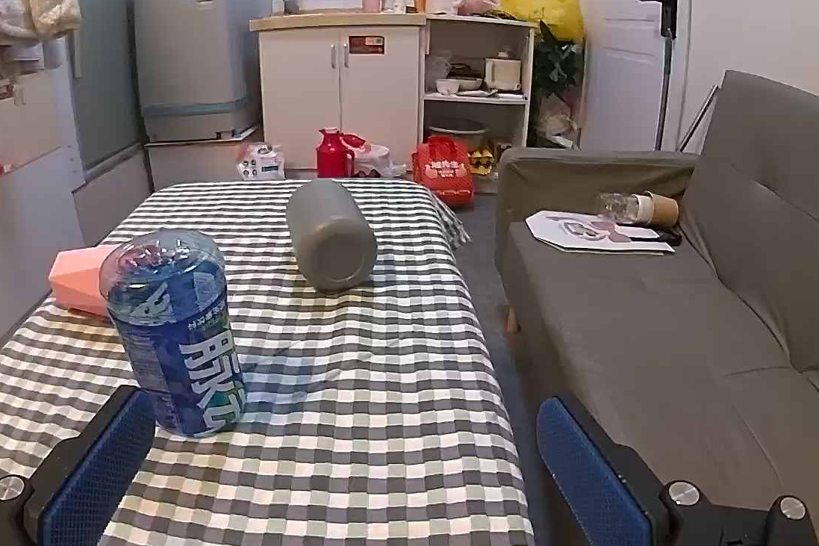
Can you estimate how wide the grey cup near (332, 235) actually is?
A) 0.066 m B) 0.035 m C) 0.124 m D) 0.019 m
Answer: A
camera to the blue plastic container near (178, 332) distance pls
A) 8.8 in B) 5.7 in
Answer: A
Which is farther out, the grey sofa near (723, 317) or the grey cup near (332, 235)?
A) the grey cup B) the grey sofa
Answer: B
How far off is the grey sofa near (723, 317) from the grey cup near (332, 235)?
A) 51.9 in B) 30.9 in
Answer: B
